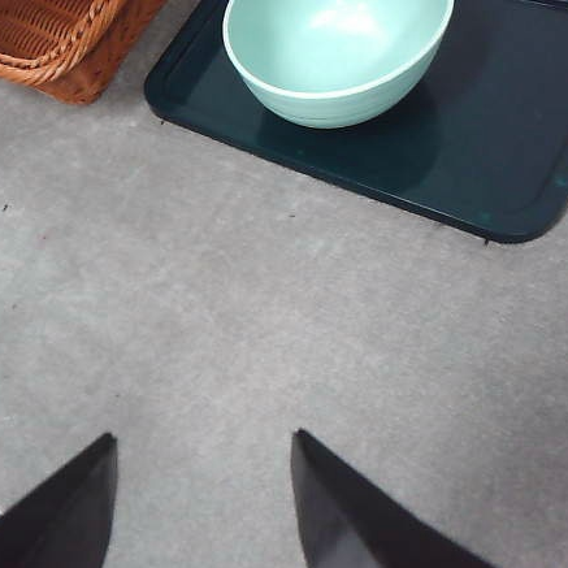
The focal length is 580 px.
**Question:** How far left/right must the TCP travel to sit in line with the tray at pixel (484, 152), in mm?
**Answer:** Right 153mm

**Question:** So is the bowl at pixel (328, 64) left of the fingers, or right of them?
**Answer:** Right

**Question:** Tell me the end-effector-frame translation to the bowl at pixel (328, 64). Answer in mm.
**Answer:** Right 79mm / up 83mm / forward 295mm

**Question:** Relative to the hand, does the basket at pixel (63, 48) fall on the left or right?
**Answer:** Left

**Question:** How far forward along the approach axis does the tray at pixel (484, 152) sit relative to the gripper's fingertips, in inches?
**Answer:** 8.8in

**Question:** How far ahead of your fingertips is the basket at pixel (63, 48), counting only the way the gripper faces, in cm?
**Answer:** 28.4cm

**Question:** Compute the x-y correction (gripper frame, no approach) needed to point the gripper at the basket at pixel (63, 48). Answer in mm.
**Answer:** Left 84mm / up 91mm

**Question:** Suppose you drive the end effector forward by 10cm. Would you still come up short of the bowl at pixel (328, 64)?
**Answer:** Yes

